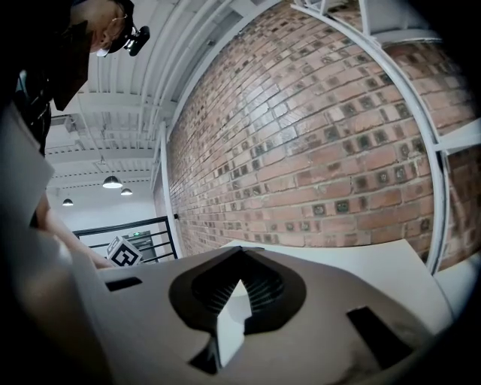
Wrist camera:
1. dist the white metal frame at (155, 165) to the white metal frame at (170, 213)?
about 2.468 m
